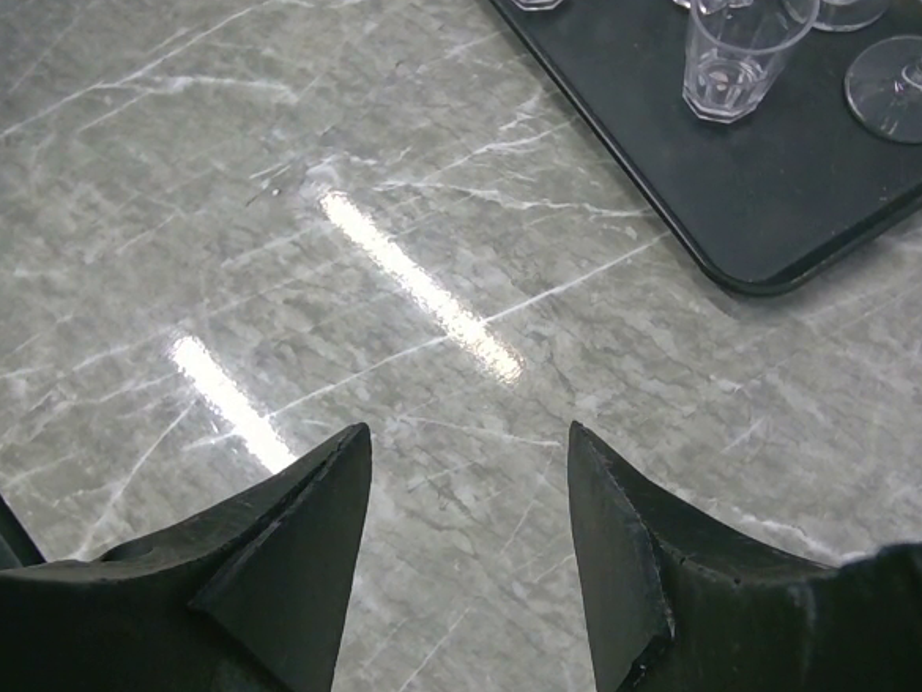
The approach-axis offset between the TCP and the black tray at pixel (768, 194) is 23.1 centimeters.
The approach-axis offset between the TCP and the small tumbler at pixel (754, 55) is 25.9 centimeters.
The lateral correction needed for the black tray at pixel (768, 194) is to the right.
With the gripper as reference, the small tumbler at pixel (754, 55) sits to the right.
